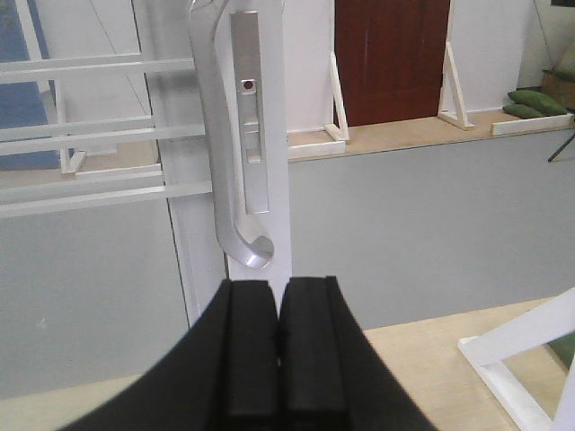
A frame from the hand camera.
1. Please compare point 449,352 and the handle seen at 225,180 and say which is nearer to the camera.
The handle seen at 225,180 is in front.
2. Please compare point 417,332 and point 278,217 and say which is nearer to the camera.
Point 278,217 is in front.
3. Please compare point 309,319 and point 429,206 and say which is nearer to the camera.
Point 309,319 is in front.
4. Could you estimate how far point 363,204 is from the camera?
Depth: 2.28 m.
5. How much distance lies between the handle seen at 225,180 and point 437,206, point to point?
Estimated: 1.98 m.
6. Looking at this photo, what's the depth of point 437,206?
Somewhere near 2.21 m.
